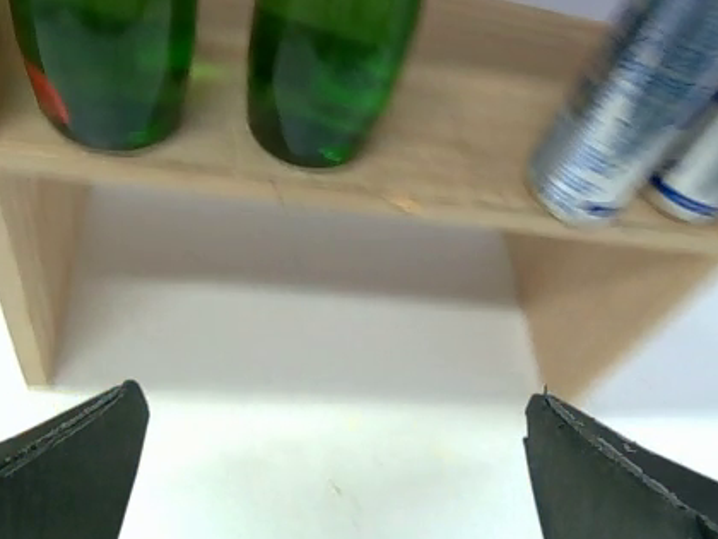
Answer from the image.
Query: Less than 0.7 m from the camera: is that where point (x=23, y=379) is? Reply YES or NO.
Result: YES
Query: I want to know how far point (x=313, y=372) is from the camera. In m, please. Answer in a sentence.
Result: The depth at point (x=313, y=372) is 0.492 m.
Query: which is deeper point (x=546, y=242) or point (x=185, y=420)
Answer in a sentence.
Result: Of point (x=546, y=242) and point (x=185, y=420), the one farther from the camera is point (x=546, y=242).
Query: What depth does the camera see point (x=28, y=65) at? In m, please. Answer in a sentence.
Result: The range from the camera to point (x=28, y=65) is 0.266 m.
